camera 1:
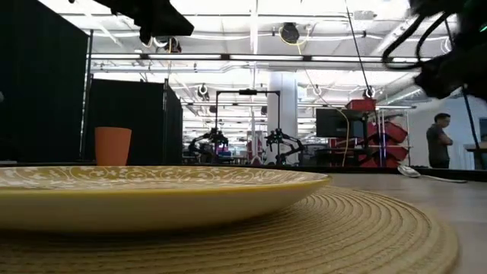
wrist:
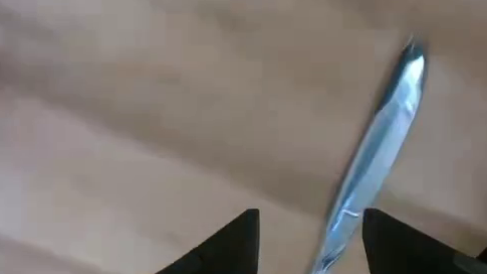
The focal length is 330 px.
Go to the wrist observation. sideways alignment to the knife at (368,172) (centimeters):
3.5 right
